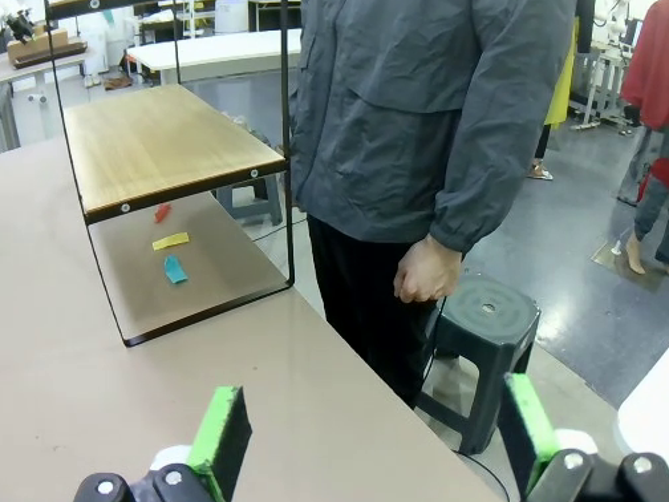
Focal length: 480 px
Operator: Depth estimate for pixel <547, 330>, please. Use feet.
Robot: Its depth is about 5.9 feet.
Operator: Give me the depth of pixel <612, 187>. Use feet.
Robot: 9.8 feet, roughly.
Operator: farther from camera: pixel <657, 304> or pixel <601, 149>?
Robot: It would be pixel <601, 149>.
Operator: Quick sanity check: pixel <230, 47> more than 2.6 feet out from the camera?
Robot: yes
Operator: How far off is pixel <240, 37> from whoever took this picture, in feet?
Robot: I'd estimate 7.1 feet.
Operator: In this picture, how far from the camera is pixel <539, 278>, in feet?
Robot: 6.8 feet.
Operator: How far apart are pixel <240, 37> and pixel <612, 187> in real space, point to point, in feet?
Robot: Around 8.7 feet.
